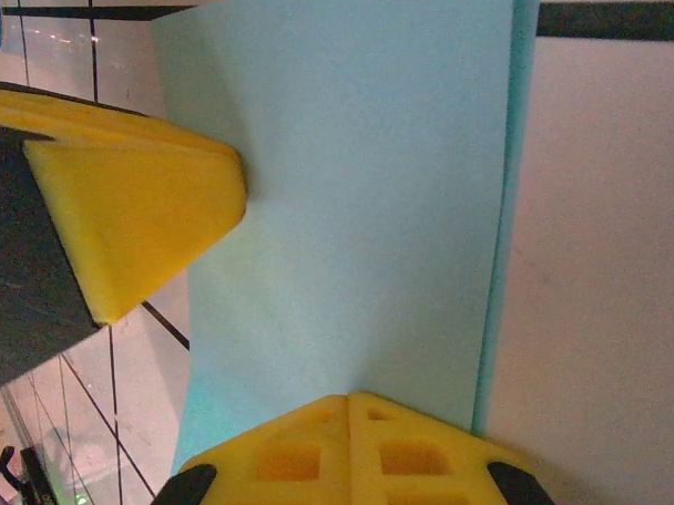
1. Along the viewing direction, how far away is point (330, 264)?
3.3 inches
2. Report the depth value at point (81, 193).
2.9 inches
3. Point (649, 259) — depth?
1.8 inches
